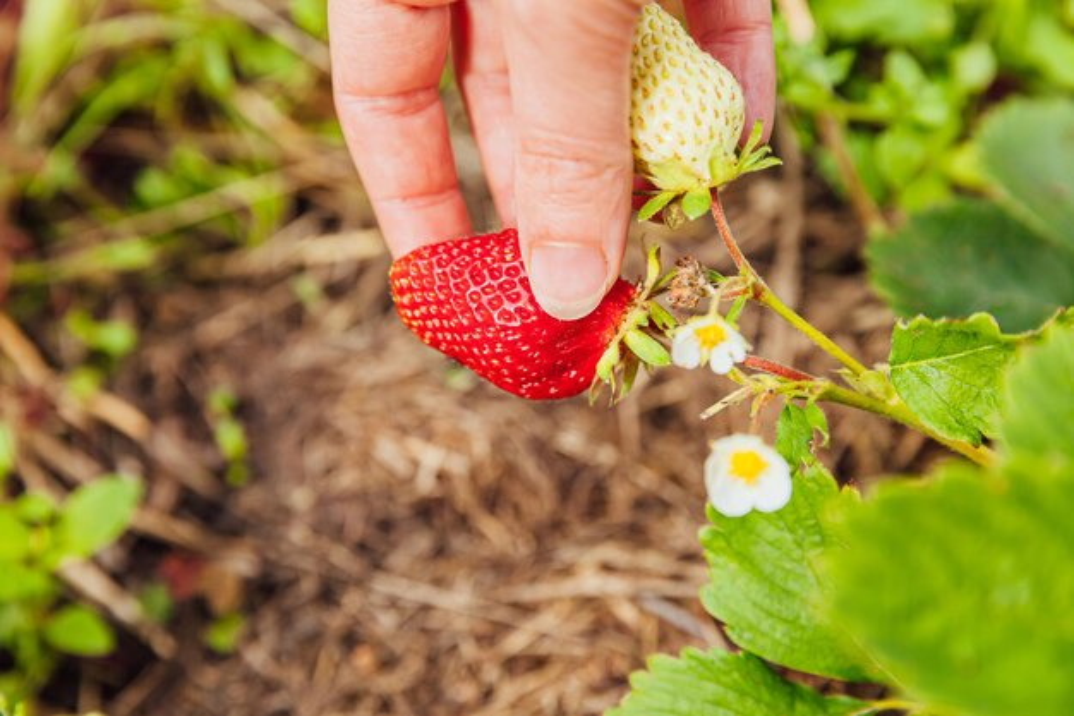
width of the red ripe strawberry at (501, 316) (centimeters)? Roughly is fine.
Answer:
3 cm
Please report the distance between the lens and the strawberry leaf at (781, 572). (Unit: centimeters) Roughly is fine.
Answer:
31 cm
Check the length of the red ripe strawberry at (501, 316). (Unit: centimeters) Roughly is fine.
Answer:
4 cm
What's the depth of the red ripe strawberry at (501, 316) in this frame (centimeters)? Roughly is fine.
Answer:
31 cm
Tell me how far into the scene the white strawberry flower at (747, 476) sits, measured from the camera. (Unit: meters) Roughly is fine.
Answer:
0.27 m
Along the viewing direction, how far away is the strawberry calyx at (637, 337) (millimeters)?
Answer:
293 mm
